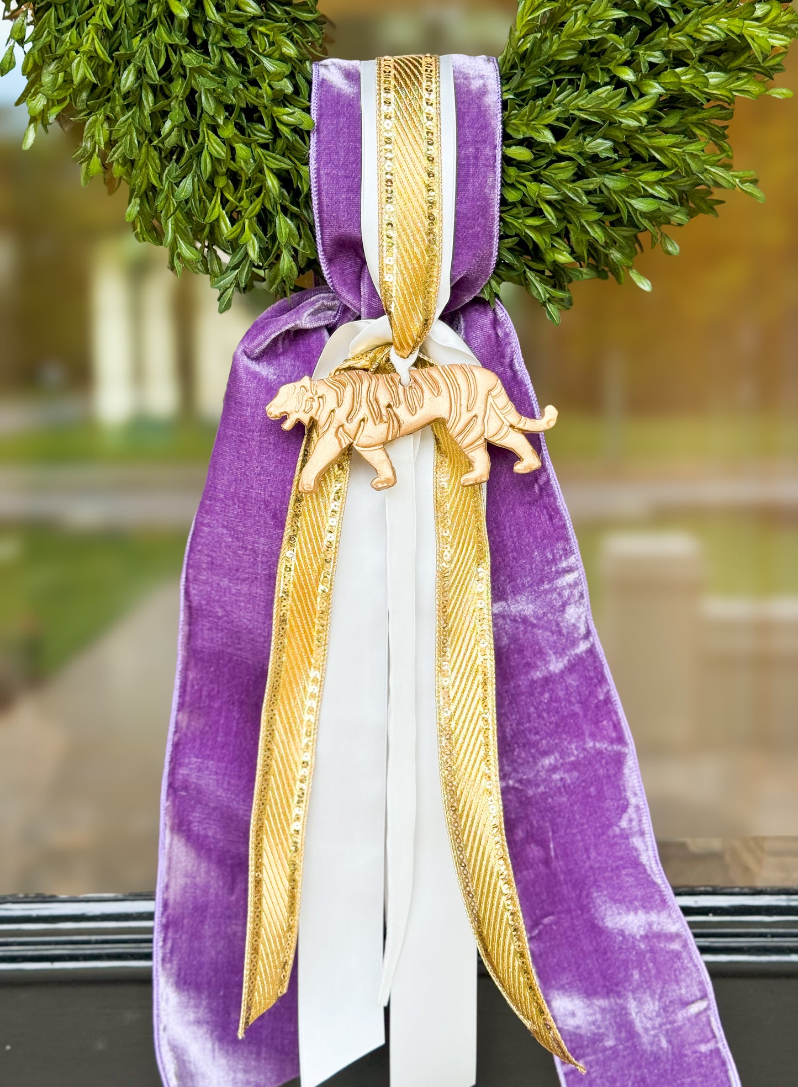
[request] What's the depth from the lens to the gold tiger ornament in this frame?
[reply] about 80 cm
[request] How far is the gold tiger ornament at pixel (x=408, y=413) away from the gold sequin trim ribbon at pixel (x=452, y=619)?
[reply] about 12 cm
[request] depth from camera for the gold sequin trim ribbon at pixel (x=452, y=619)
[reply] about 83 cm
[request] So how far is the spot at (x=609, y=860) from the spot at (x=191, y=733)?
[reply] about 26 cm
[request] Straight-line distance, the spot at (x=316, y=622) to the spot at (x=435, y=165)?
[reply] about 26 cm
